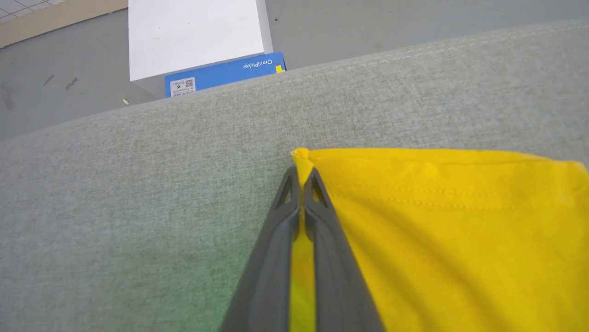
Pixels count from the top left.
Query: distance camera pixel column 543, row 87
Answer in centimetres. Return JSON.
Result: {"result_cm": 10.1}
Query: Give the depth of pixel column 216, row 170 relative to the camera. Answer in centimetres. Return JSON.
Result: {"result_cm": 11.1}
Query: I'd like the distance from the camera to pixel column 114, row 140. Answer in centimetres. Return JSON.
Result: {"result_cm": 12.1}
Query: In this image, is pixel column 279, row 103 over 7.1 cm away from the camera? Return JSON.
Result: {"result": true}
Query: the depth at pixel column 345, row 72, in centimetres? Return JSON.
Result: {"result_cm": 12.0}
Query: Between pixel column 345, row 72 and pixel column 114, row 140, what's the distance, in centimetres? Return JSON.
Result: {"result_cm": 13.0}
